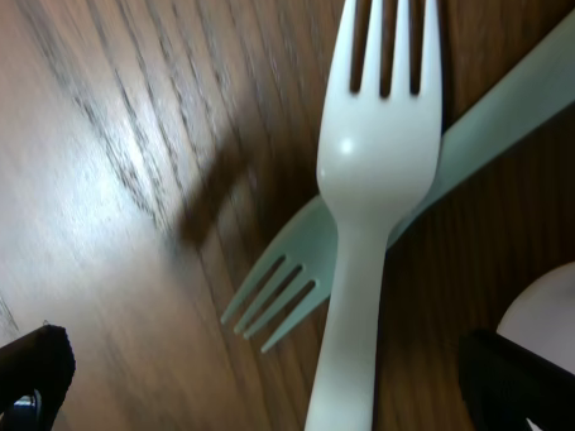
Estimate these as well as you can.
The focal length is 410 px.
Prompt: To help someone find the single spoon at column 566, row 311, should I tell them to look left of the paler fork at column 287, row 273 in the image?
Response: No

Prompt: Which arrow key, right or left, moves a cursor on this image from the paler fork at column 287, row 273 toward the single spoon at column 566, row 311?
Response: Right

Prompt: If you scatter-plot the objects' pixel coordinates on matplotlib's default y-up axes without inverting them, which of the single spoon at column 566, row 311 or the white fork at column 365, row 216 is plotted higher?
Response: The single spoon

